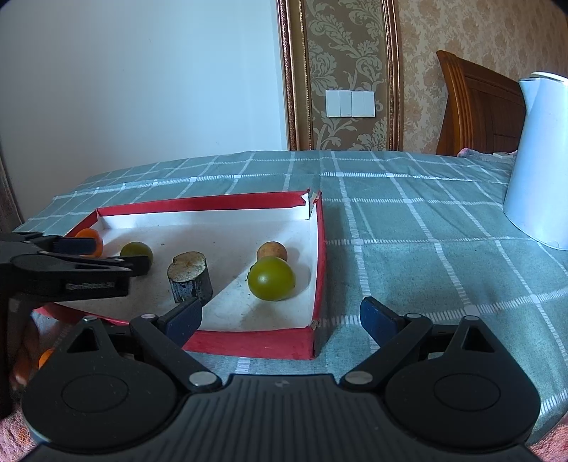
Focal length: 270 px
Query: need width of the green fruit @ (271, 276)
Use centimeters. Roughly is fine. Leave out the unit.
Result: 4
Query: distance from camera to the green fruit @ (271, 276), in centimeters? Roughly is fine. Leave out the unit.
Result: 19
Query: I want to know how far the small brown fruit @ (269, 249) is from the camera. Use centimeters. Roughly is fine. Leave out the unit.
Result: 23
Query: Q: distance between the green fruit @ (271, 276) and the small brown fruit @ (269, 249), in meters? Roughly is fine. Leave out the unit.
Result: 0.04
